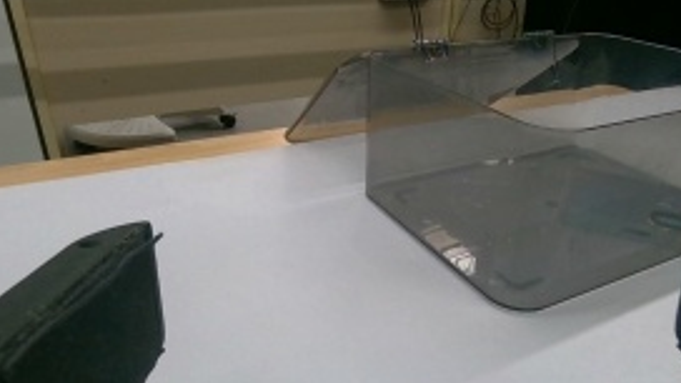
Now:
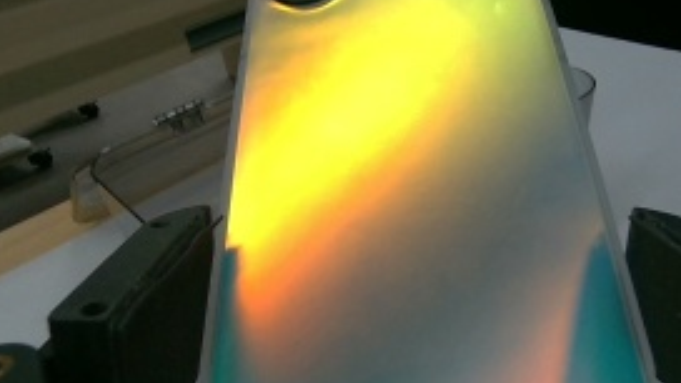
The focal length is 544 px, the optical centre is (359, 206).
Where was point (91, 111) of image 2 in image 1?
[228, 121]
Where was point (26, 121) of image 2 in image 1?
[188, 106]
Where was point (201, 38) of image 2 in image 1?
hidden
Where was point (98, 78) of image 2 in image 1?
[257, 86]
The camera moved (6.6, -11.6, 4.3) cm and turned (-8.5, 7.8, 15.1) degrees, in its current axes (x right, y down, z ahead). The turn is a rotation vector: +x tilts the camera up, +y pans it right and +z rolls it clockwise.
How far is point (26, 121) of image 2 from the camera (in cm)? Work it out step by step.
Match in image 1: (188, 106)
Lens distortion: small
Without the rotation = (188, 106) rotated by (8.5, -7.8, -15.1) degrees = (62, 76)
Parallax in y = 76 − 121 = -45 px
Pixels from centre = 76 − 206 = -130 px
Depth = (focal length × move down − pixels from centre × move ahead) ÷ parallax = (544 × (-11.6) − (-130) × 4.3) ÷ (-45) = (-6310.4 − (-559)) ÷ (-45) = -5751.4 ÷ (-45) = 127.8 cm
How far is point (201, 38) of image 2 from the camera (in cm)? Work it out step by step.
Match in image 1: hidden, so can't triangulate
Depth by eye ≈ 147.8 cm
